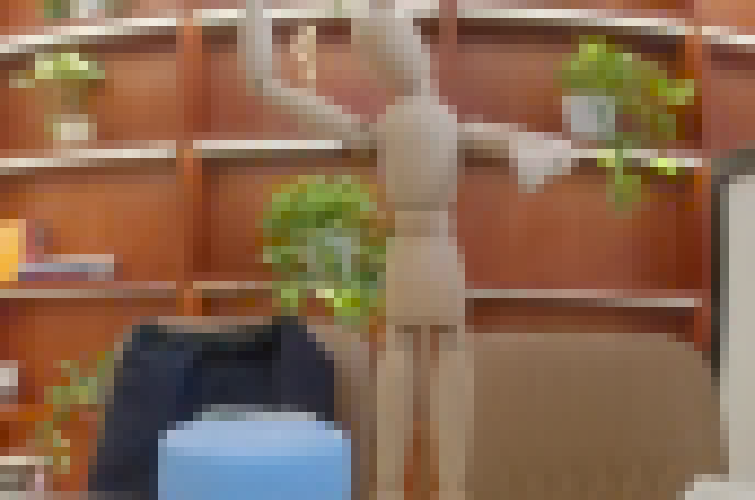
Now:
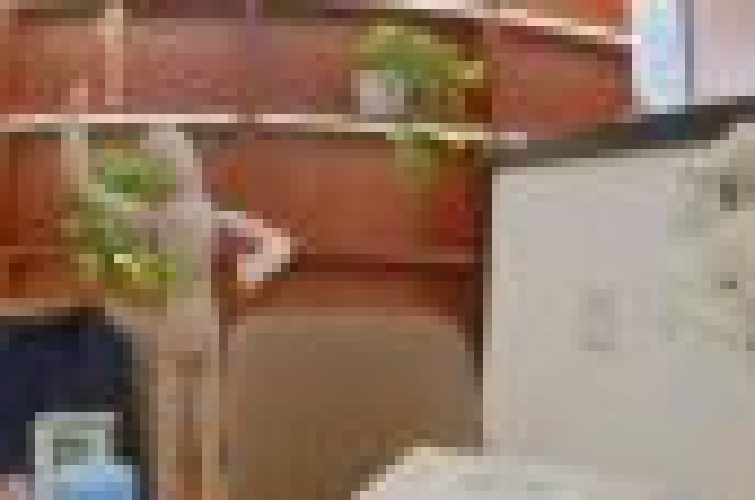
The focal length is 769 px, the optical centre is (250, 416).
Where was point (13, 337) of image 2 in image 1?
[198, 355]
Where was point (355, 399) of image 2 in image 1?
[589, 434]
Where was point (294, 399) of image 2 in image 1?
[520, 432]
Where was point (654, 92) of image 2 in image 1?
out of view
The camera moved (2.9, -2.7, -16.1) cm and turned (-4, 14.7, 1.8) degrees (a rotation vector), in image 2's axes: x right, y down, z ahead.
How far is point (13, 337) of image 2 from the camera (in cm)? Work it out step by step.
Same point in image 1: (198, 355)
Lens distortion: too large to triangulate
Depth: about 113.9 cm
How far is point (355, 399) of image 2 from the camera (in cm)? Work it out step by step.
Same point in image 1: (589, 434)
Lens distortion: too large to triangulate
Depth: about 116.9 cm
